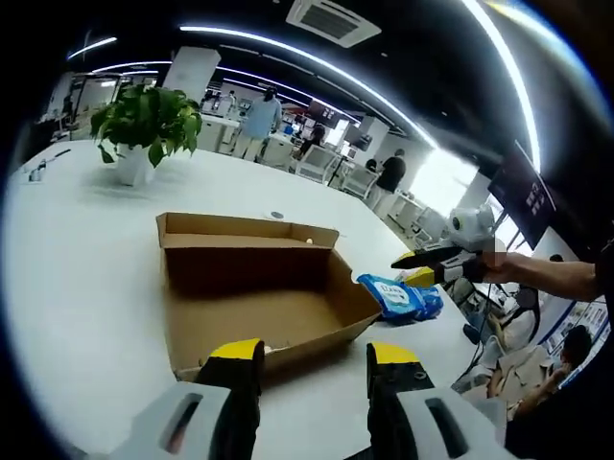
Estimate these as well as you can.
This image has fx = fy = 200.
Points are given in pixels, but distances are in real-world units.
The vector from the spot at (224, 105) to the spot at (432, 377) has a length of 5.64m.
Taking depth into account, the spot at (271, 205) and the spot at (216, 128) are 2.64m apart.
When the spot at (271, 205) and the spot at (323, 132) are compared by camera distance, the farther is the spot at (323, 132).
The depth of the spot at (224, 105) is 3.64m.
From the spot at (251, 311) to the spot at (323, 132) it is 2.85m.
